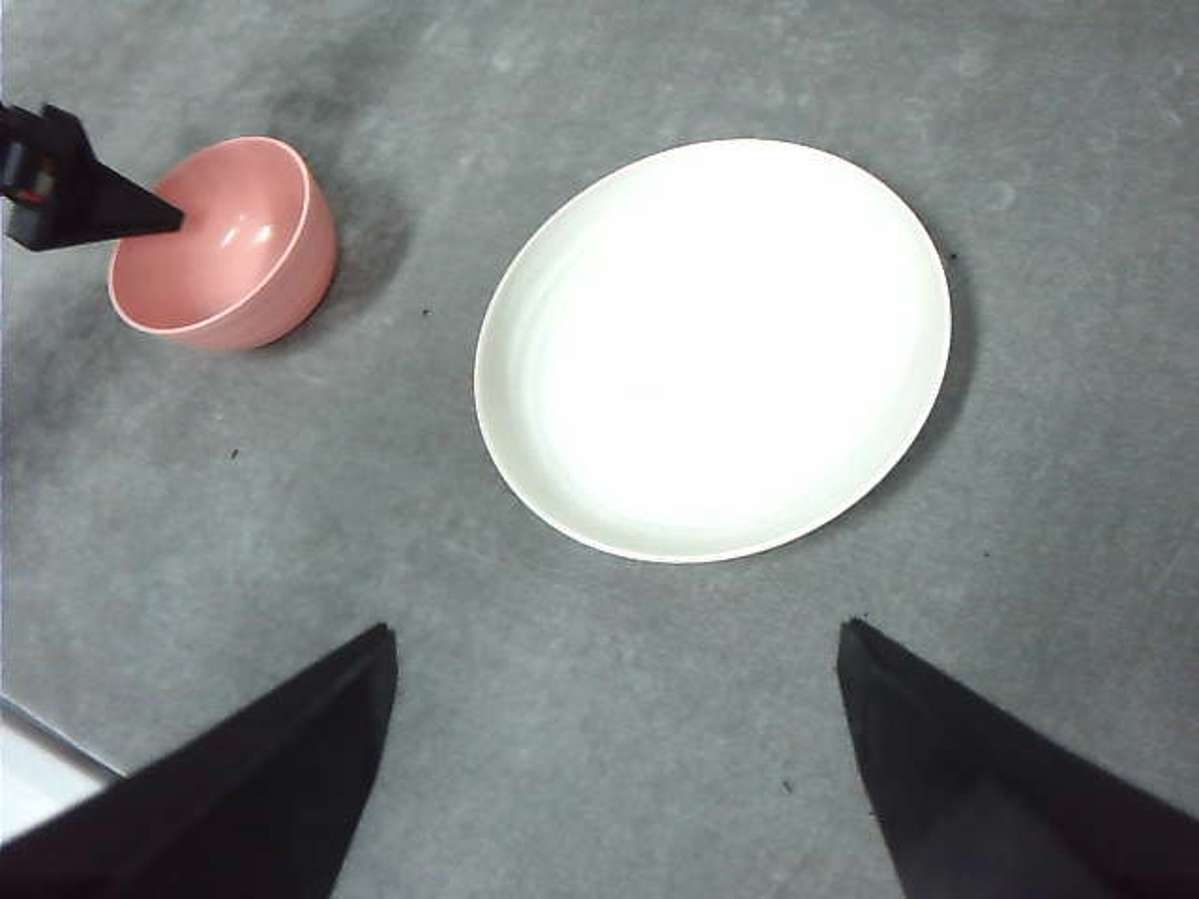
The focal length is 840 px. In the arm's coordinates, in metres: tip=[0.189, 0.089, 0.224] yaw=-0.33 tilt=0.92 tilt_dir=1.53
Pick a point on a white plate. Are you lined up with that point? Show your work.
White plate: at (714, 345)
Where the gripper would land, going straight down: (818, 801)
Gap right in the picture ≈ -0.023 m
Gap up in the picture ≈ 0.184 m
Picture right, in the arm's axes = (cos(yaw), sin(yaw)) = (cos(-0.33), sin(-0.33)) = (0.946, -0.324)
Picture up, in the arm's axes = (-sin(yaw), cos(yaw)) = (0.324, 0.946)
Move = gap right * picture right + gap up * picture up = -0.023 * (0.946, -0.324) + 0.184 * (0.324, 0.946) = (0.038, 0.182) m
Target = tip + move = (0.189, 0.089) + (0.038, 0.182) = (0.227, 0.271) m
Distance to move = sqrt(0.038^2 + 0.182^2) = 0.186 m
Lined up (within 0.02 m)? 0.186 >= 0.02, so no
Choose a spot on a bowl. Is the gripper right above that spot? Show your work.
Bowl: at (227, 281)
Where the gripper would land, going straight down: (818, 801)
Gap right in the picture ≈ -0.293 m
Gap up in the picture ≈ 0.276 m
Picture right, in the arm's axes = (cos(yaw), sin(yaw)) = (cos(-0.33), sin(-0.33)) = (0.946, -0.324)
Picture up, in the arm's axes = (-sin(yaw), cos(yaw)) = (0.324, 0.946)
Move = gap right * picture right + gap up * picture up = -0.293 * (0.946, -0.324) + 0.276 * (0.324, 0.946) = (-0.188, 0.356) m
Target = tip + move = (0.189, 0.089) + (-0.188, 0.356) = (0.001, 0.445) m
Distance to move = sqrt((-0.188)^2 + 0.356^2) = 0.403 m
Lined up (within 0.02 m)? 0.403 >= 0.02, so no
